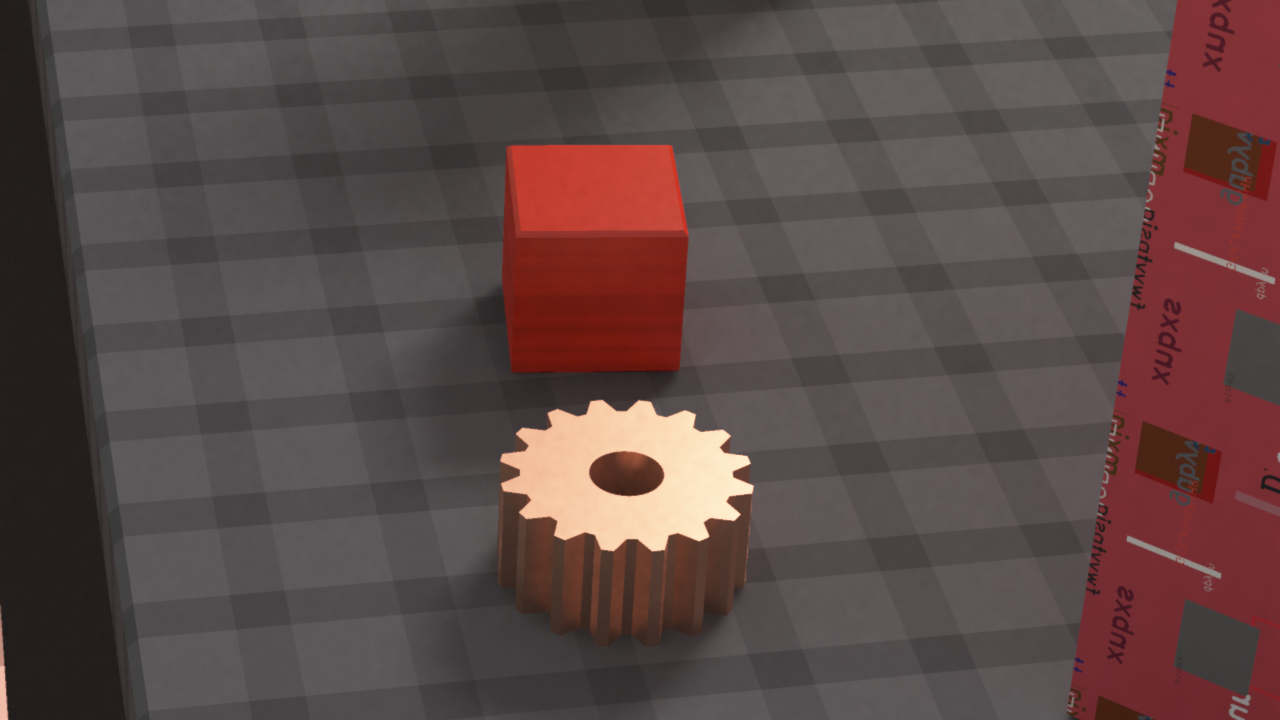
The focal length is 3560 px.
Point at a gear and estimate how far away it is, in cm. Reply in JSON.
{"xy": [623, 522], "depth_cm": 61.5}
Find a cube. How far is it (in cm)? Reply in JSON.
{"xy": [593, 258], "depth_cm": 67.2}
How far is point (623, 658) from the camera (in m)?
0.618
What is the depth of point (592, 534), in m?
0.612
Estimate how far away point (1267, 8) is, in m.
0.523
